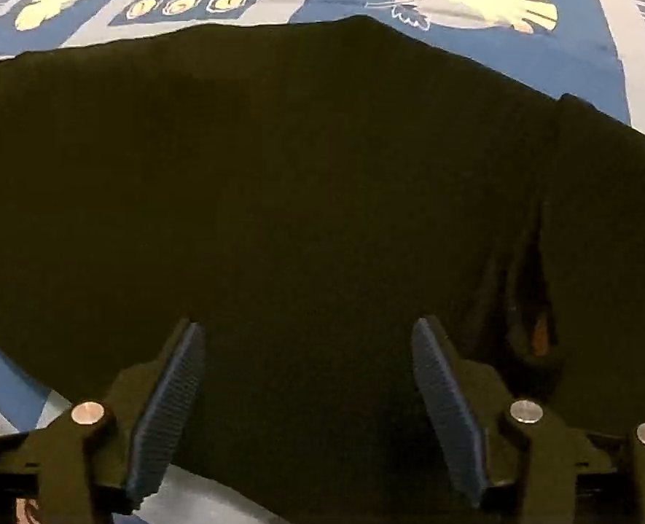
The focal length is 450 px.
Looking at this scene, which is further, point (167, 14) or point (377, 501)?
point (167, 14)

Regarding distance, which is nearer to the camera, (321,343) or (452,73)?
(321,343)

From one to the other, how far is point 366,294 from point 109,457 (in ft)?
0.375

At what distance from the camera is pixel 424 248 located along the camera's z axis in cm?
17.2

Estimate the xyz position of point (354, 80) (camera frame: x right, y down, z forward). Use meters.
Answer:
(0.017, -0.091, 0.212)

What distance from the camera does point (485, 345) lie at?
0.152m

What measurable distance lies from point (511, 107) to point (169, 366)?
18.7cm

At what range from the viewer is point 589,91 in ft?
0.724

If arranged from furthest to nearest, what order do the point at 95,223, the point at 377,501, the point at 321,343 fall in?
the point at 95,223 > the point at 321,343 > the point at 377,501

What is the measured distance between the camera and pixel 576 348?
0.475 feet

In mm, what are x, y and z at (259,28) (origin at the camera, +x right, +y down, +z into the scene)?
(-37, -137, 237)

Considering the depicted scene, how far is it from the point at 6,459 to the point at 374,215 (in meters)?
0.154

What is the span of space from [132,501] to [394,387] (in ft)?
0.333

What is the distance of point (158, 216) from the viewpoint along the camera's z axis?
194mm

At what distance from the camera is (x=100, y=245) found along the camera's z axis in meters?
0.190

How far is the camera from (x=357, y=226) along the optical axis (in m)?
0.180

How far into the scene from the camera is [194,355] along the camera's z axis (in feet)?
0.371

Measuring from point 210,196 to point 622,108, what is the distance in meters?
0.237

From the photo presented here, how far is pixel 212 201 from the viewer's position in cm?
19.3

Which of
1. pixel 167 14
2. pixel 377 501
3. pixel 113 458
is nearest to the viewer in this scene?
pixel 113 458

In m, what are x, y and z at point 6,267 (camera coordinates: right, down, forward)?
(-0.164, 0.007, 0.192)

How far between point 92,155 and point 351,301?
16.0 cm

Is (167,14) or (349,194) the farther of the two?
(167,14)
